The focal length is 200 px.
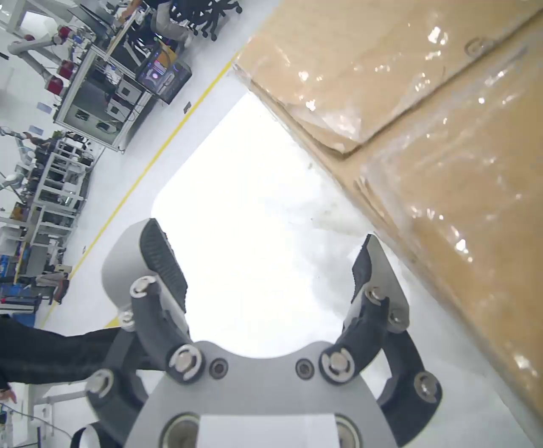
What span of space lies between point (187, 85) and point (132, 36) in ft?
2.862

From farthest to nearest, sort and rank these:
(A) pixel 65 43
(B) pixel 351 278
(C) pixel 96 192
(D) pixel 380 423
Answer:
(C) pixel 96 192, (A) pixel 65 43, (B) pixel 351 278, (D) pixel 380 423

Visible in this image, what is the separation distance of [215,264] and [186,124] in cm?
206.5

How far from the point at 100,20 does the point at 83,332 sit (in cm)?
363.3

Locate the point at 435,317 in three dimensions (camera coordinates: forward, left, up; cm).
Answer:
(16.0, -14.3, -7.6)

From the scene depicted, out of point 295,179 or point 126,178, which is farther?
point 126,178

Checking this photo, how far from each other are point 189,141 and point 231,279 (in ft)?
6.118

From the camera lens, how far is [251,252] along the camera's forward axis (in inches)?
11.63

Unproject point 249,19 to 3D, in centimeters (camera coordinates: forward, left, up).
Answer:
(185.3, 14.5, 201.7)

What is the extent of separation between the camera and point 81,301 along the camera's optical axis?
252.2 centimetres

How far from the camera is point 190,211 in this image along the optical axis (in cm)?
41.9

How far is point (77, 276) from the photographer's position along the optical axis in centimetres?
291.9

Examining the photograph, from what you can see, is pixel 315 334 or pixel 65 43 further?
pixel 65 43

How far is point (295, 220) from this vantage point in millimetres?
266

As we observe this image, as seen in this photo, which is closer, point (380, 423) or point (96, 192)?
point (380, 423)

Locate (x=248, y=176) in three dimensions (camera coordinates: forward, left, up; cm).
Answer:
(34.0, 2.6, 8.3)

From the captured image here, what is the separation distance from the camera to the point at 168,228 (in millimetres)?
455

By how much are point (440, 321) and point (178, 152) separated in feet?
7.039

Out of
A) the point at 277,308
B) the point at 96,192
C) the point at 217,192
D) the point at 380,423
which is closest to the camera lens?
the point at 380,423

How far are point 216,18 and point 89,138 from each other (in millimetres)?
2265

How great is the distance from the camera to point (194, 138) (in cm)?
179.1

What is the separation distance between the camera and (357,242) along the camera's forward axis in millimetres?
213

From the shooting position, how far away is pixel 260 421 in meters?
0.047
